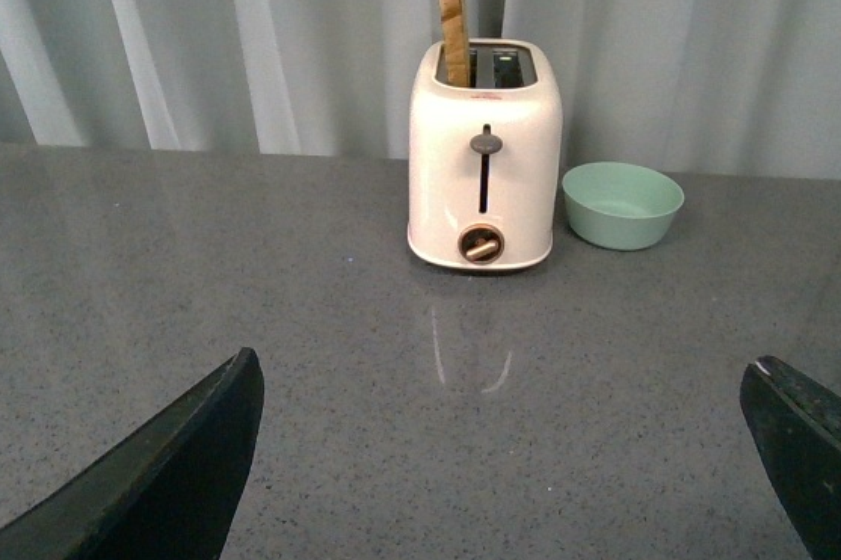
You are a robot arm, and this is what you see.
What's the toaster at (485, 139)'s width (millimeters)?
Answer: The toaster at (485, 139): about 123 millimetres.
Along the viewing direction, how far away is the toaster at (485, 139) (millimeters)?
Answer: 455 millimetres or so.
